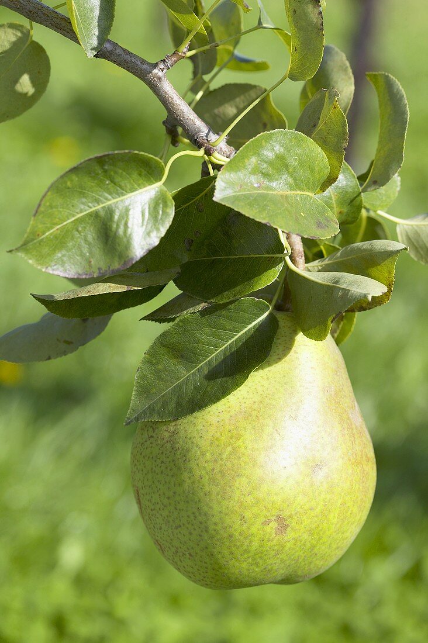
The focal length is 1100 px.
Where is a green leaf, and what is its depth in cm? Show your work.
Pixel: (99, 216)
Edges: (30, 261), (164, 172)
Size in pixels = √((164 − 30)² + (261 − 172)²) = 161 px
Physical size ≈ 5.0 cm
Distance from the camera = focal length × physical size ÷ size in pixels = 1100 × 5.0 ÷ 161 = 34.2 cm
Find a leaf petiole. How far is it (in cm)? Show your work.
Pixel: (178, 156)
Edges: (159, 183), (203, 148)
Size in pixels = √((203 − 159)² + (183 − 148)²) = 56 px
Physical size ≈ 1.9 cm
Distance from the camera = focal length × physical size ÷ size in pixels = 1100 × 1.9 ÷ 56 = 37.3 cm
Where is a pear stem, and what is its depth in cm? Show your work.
Pixel: (299, 264)
Edges: (285, 311), (299, 235)
Size in pixels = √((299 − 285)² + (311 − 235)²) = 77 px
Physical size ≈ 2.9 cm
Distance from the camera = focal length × physical size ÷ size in pixels = 1100 × 2.9 ÷ 77 = 41.4 cm
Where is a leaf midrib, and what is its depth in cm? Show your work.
Pixel: (90, 211)
Edges: (19, 246), (160, 180)
Size in pixels = √((160 − 19)² + (246 − 180)²) = 156 px
Physical size ≈ 5.0 cm
Distance from the camera = focal length × physical size ÷ size in pixels = 1100 × 5.0 ÷ 156 = 35.3 cm
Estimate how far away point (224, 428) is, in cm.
41.1
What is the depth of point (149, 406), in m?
0.383
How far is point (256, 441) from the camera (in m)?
0.405
